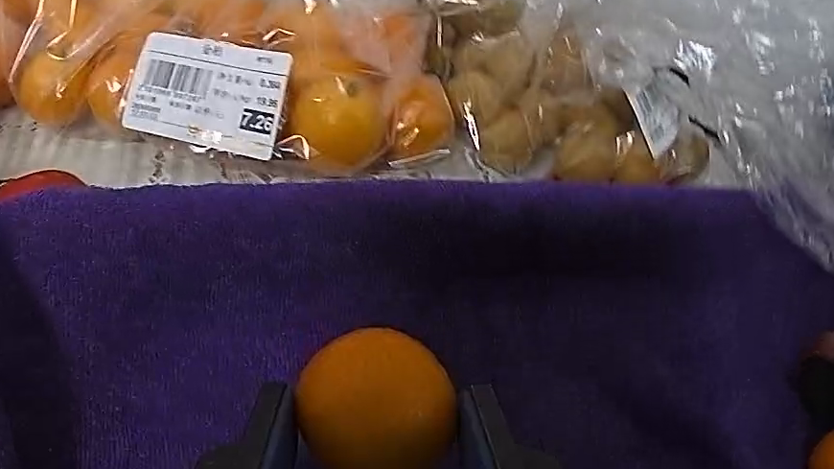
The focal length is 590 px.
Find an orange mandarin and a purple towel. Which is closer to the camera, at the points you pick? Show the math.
Orange mandarin: at (375, 407), depth ≈ 10.9 cm
Purple towel: at (367, 266), depth ≈ 16.4 cm
Comparison: 10.9 < 16.4
Closer: orange mandarin
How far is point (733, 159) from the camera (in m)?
0.197
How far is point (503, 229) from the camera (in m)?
0.169
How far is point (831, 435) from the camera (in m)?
0.150
